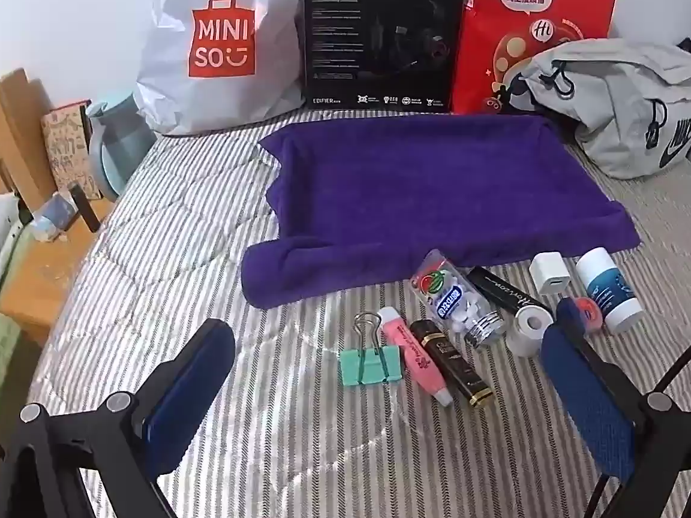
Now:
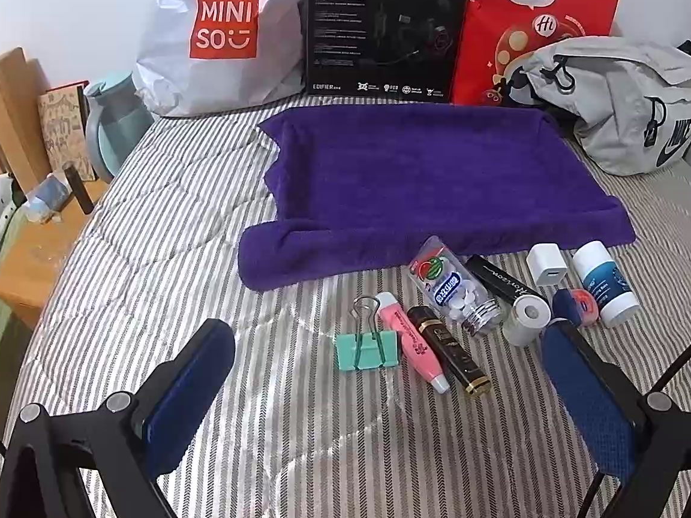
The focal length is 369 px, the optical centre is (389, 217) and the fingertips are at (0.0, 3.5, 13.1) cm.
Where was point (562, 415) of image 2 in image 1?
[566, 423]
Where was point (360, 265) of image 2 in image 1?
[363, 280]
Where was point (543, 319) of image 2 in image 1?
[546, 330]
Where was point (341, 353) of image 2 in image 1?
[345, 368]
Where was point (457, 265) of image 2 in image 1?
[459, 278]
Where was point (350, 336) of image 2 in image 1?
[354, 352]
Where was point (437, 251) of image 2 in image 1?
[438, 264]
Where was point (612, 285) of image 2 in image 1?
[616, 291]
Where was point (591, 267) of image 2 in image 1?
[595, 274]
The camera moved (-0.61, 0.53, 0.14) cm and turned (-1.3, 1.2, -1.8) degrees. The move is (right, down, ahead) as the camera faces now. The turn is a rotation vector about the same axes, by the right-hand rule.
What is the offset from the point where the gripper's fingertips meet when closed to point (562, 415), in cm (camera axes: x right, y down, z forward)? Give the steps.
In image 1: (566, 423)
Lens distortion: too large to triangulate
Estimated depth ~ 21.5 cm
Right of the camera ~ 12.4 cm
Down from the camera ~ 14.2 cm
From the fingertips = (right, down, depth) - fingertips = (12.4, 14.2, 21.5) - (0.0, 3.5, 13.1) = (12.4, 10.7, 8.4) cm
Is that point where the fingertips would close? no
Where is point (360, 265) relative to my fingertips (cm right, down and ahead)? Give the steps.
In image 1: (363, 280)
Lens distortion: small
Without the rotation = (363, 280) rotated by (1.3, -1.2, 1.8) degrees = (353, 271)
Shift in x = 353 - 360 = -7 px, too small to triangulate
Estimated depth ~ 29.3 cm
Right of the camera = (x - centre x) * depth / focal length = (360 - 389) * 29.3 / 369 = -2.3 cm
Down from the camera = (y - centre y) * depth / focal length = (265 - 217) * 29.3 / 369 = 3.8 cm
From the fingertips = (right, down, depth) - fingertips = (-2.3, 3.8, 29.3) - (0.0, 3.5, 13.1) = (-2.3, 0.3, 16.2) cm
Is that point where the fingertips would close? no
